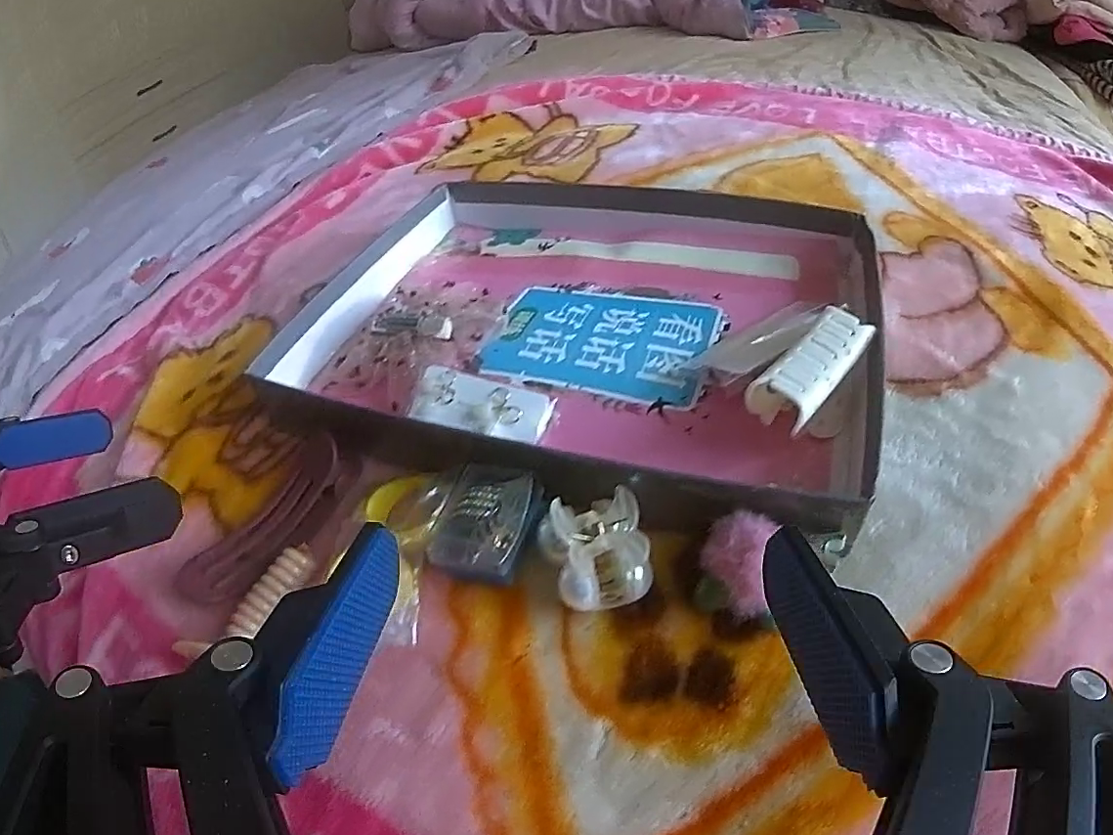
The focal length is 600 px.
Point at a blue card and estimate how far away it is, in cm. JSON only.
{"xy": [598, 342], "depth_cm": 31.9}
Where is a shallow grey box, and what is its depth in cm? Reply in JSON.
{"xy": [674, 501], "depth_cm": 21.7}
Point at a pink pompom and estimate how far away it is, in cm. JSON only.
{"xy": [734, 549], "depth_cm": 19.2}
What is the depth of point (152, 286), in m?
0.493
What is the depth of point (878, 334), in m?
0.252
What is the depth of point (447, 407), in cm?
27.2
